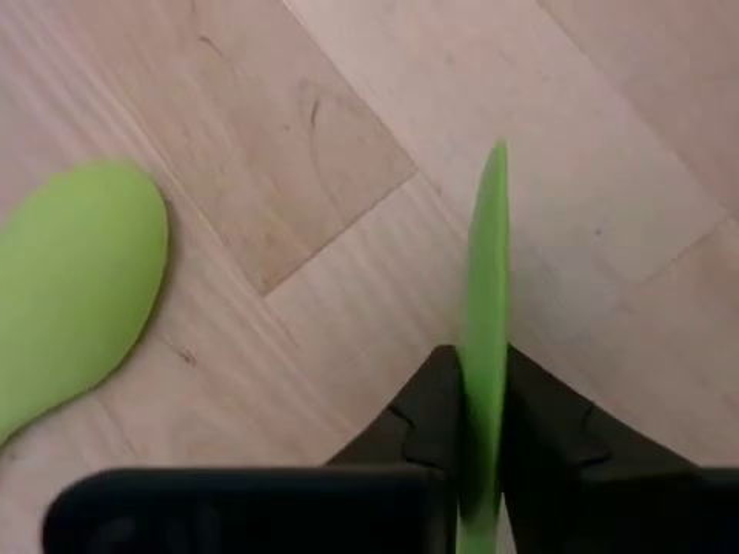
The spot at (468, 447) lies at roughly 0.080 meters from the camera.
The range from the camera to the spot at (342, 59) is 0.139 meters.
The camera is separated from the spot at (530, 519) by 0.071 meters.
From the spot at (342, 59) to the spot at (167, 97) it is 0.051 meters.
